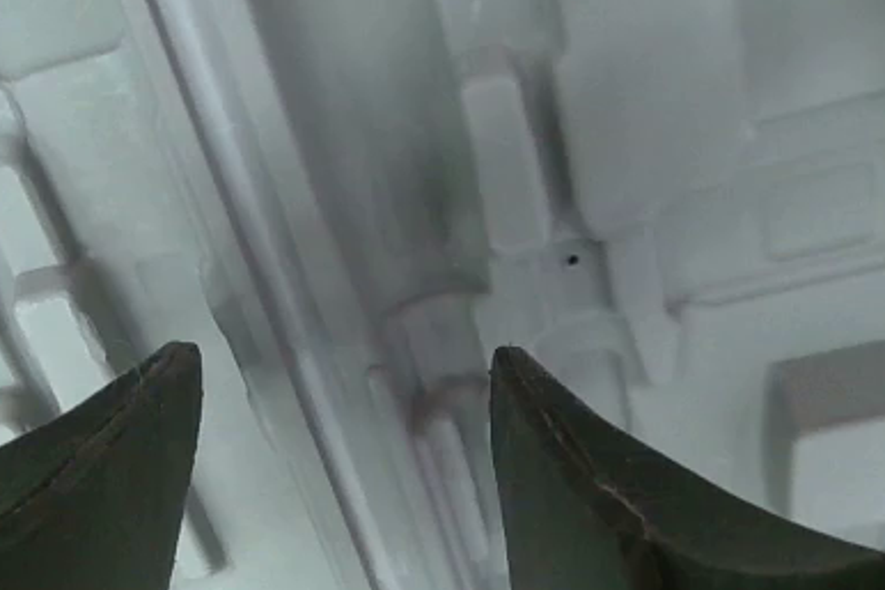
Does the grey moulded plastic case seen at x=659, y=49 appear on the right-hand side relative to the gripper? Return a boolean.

true

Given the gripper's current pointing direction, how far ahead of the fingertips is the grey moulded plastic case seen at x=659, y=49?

0.030 m or so.

